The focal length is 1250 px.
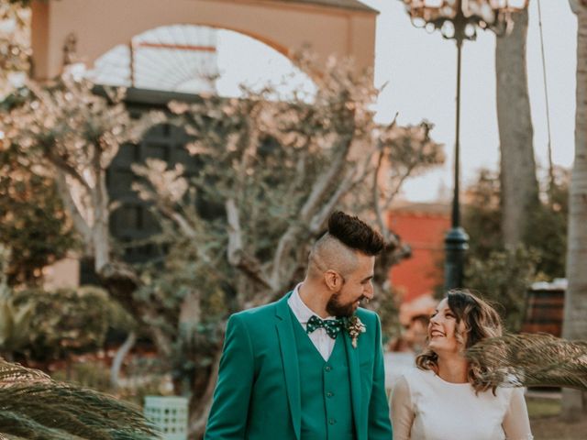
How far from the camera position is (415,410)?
546 cm

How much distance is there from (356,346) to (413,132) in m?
7.80

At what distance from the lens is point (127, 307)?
38.0 ft

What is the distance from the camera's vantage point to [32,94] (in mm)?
12562

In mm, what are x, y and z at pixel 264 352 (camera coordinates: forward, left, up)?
(4539, 105, -483)

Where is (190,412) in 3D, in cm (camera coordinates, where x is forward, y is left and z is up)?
(1142, 95, -177)

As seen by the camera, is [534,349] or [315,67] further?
[315,67]

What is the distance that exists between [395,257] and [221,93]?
4449 millimetres

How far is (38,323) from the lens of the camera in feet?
45.3

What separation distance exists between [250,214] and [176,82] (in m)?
5.77

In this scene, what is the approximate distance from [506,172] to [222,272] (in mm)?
8943

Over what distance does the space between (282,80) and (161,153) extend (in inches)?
213

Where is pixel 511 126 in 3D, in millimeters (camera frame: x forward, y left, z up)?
(19109, -3339, 1427)

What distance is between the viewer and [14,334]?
42.3 ft

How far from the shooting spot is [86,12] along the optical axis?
51.6 feet

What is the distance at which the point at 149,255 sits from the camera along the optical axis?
16812mm

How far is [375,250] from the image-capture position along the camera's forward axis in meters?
4.52

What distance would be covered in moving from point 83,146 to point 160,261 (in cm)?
519

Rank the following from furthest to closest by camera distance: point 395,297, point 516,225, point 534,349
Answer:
point 516,225 > point 395,297 > point 534,349

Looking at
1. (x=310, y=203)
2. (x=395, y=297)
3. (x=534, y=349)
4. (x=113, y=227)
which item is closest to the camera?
(x=534, y=349)

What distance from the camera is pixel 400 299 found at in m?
14.1

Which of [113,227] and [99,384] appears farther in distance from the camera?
[113,227]

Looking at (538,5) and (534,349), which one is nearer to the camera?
(534,349)
